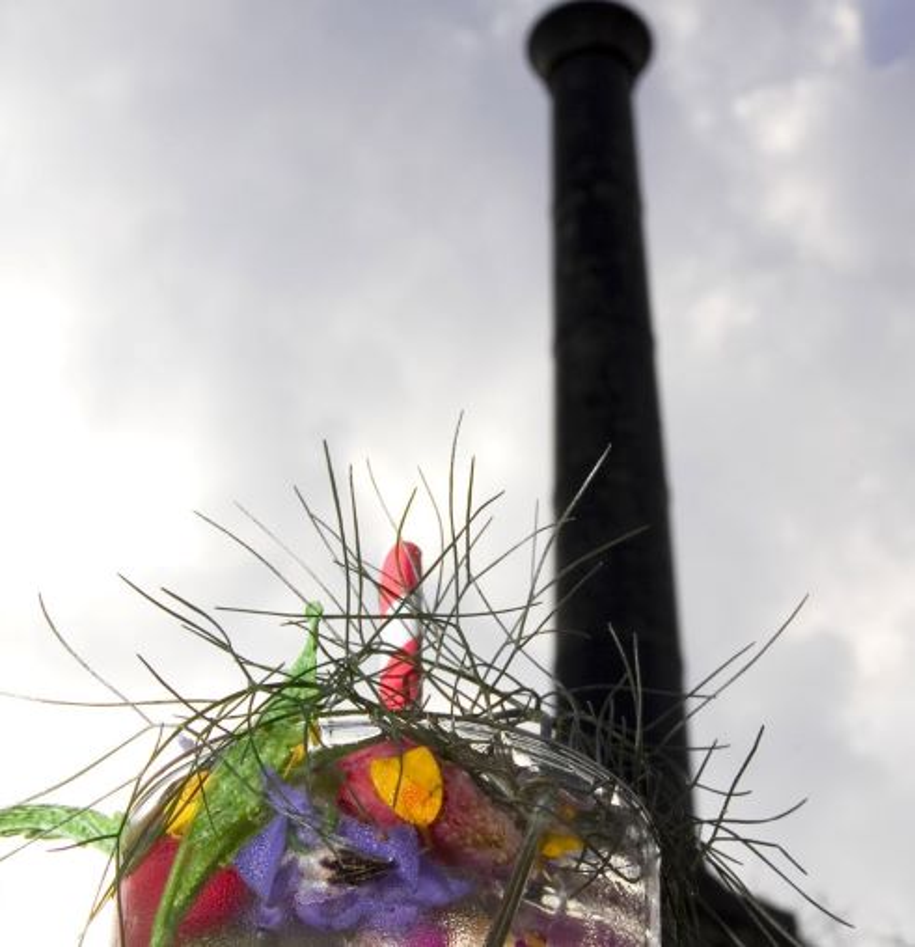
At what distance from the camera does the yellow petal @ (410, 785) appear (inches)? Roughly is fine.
13 in.
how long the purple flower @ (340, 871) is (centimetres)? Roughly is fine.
3 cm.
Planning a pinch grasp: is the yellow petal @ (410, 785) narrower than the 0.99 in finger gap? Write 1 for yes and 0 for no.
1
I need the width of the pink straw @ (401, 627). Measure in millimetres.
6 mm.
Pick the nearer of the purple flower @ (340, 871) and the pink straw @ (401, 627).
The purple flower.
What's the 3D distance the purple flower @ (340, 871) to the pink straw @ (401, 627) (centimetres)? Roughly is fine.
6 cm.
